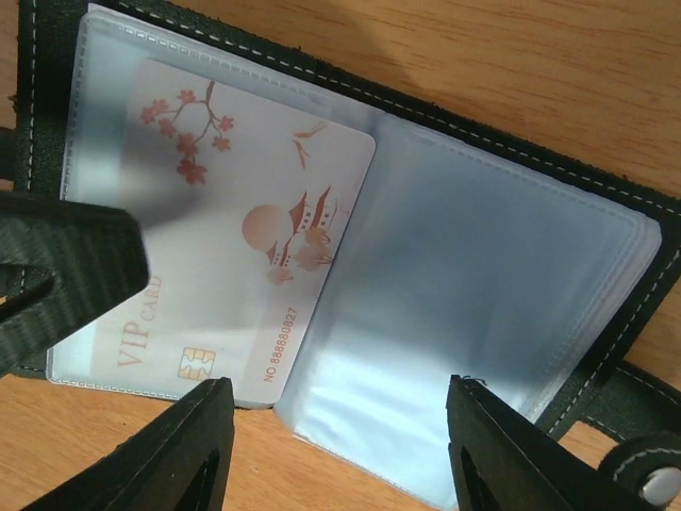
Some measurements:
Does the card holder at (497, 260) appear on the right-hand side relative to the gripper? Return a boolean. true
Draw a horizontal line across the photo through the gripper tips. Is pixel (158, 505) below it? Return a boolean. true
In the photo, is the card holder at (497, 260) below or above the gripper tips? above
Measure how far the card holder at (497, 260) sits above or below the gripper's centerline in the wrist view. 2.7 cm up
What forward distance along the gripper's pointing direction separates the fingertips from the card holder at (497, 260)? 1.8 cm
